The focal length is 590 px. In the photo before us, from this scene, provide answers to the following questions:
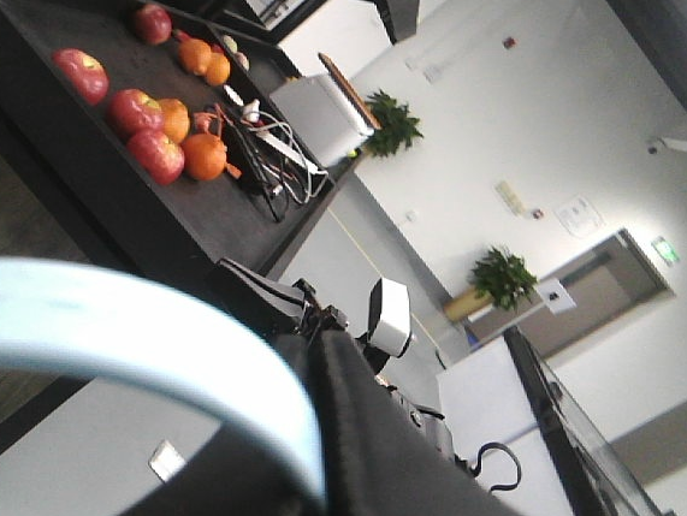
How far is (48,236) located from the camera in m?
0.964

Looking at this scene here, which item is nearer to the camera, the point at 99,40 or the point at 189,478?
the point at 189,478

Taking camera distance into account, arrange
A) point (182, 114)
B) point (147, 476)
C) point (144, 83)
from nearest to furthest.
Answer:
1. point (182, 114)
2. point (144, 83)
3. point (147, 476)

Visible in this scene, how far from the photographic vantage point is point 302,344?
116 millimetres

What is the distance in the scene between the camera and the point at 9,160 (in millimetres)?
912

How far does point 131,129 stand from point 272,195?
0.637 m

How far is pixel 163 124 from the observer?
1.059m

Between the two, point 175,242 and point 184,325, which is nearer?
point 184,325

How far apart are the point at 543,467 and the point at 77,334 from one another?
2.546 metres

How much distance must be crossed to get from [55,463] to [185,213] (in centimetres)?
85.6

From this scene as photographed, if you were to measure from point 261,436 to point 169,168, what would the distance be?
95.9 centimetres

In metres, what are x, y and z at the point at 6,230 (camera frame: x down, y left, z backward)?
(-0.046, 0.563, -0.971)

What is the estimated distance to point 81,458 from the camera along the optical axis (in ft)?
5.189

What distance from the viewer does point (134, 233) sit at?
908mm

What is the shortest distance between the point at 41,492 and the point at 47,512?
0.050 metres

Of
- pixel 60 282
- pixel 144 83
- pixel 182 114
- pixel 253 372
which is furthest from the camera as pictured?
pixel 144 83

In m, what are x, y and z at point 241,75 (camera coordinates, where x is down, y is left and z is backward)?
(-0.627, 0.351, -1.995)

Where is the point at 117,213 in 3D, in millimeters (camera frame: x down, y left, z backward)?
(-68, 351, -905)

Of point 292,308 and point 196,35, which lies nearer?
point 292,308

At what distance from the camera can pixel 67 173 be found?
893 millimetres

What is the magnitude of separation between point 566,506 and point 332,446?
2.315m

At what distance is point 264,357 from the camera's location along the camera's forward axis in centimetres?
10.0

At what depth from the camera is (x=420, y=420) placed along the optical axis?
0.662 metres
